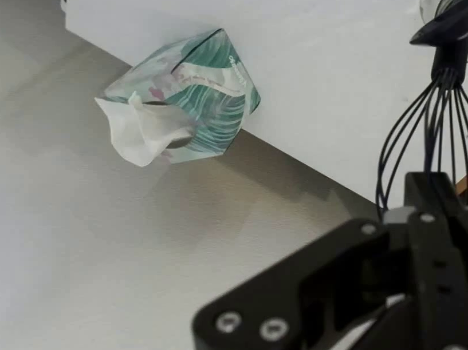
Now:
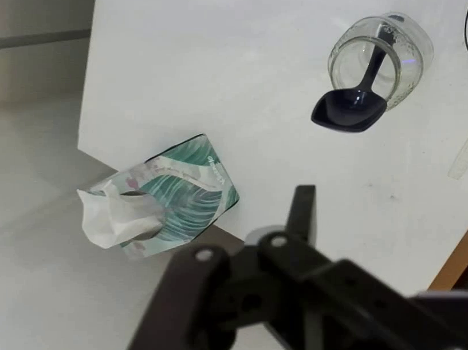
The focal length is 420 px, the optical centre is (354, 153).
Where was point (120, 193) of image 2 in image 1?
[143, 101]
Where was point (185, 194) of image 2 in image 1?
[213, 104]
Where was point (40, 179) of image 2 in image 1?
[15, 51]
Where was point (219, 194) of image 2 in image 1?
[243, 98]
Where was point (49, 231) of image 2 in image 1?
[42, 114]
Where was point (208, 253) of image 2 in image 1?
on the gripper
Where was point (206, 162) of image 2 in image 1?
[228, 63]
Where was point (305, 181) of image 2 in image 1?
[335, 89]
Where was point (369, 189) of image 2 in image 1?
[403, 104]
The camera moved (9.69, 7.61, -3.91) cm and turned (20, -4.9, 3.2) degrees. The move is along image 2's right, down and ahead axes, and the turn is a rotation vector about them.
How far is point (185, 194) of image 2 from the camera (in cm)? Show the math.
In image 1: (213, 104)
Lens distortion: small
Without the rotation = (213, 104) rotated by (-20, 4.9, -3.2) degrees = (251, 259)
Disparity in x = 251 - 185 = 66 px
Pixels from centre = 251 - 354 = -103 px
Depth = (focal length * move right - pixels from centre * move ahead) / disparity = (420 * 9.69 - (-103) * (-3.91)) / 66 = (4069.8 - 402.73) / 66 = 3667.07 / 66 = 55.6 cm
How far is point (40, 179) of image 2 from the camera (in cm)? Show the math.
In image 1: (15, 51)
Lens distortion: small
Without the rotation = (15, 51) rotated by (-20, 4.9, -3.2) degrees = (74, 218)
Disparity in y = 218 - 179 = 39 px
Pixels from centre = 218 - 153 = 65 px
Depth = (focal length * move down - pixels from centre * move ahead) / disparity = (420 * 7.61 - 65 * (-3.91)) / 39 = (3196.2 - (-254.15)) / 39 = 3450.35 / 39 = 88.5 cm
